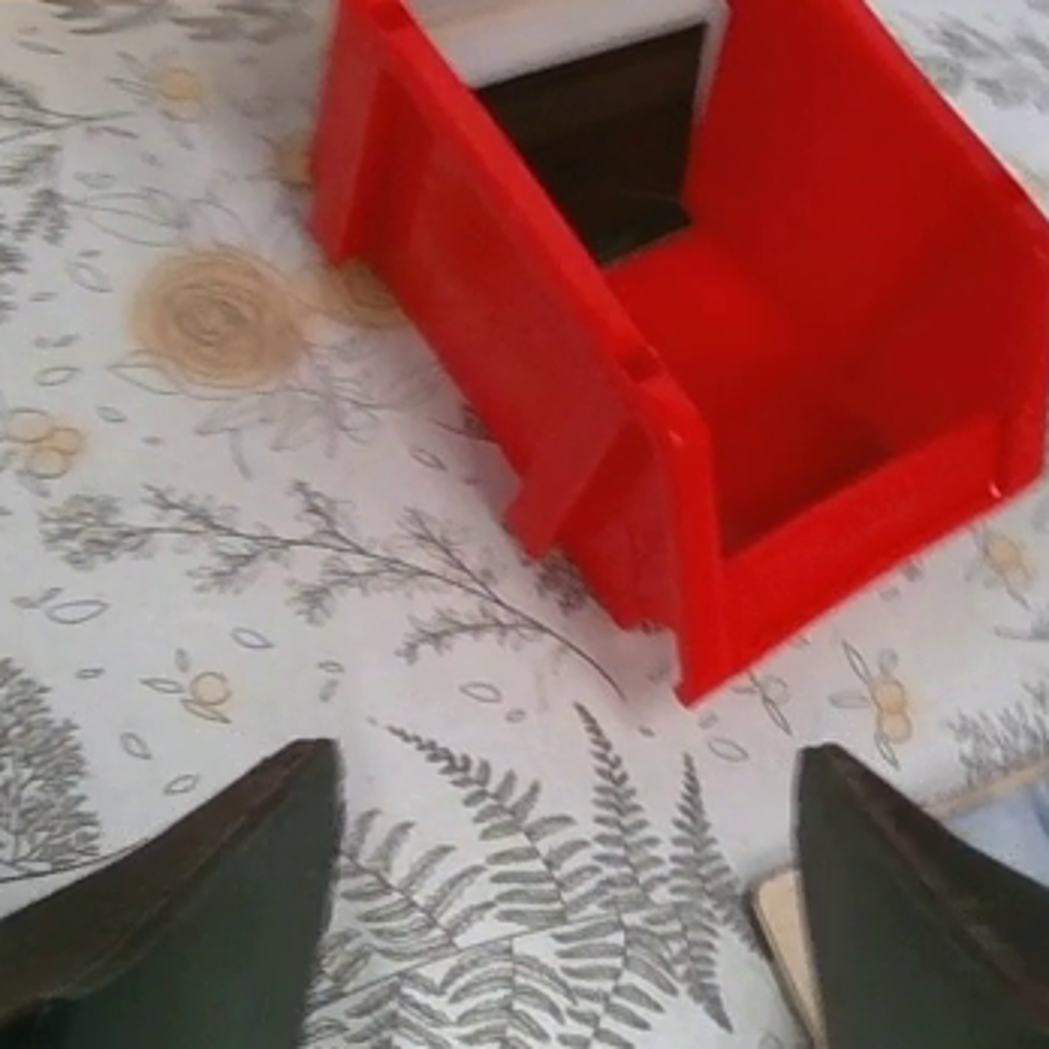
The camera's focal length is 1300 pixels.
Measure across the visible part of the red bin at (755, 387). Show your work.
Physical span ≈ 12.8 cm
Edges: (432, 346), (891, 40)
Span in the image = √((891 - 432)² + (346 - 40)²) = 552 px
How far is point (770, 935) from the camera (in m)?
0.29
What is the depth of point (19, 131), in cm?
31.3
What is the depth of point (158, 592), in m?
0.28
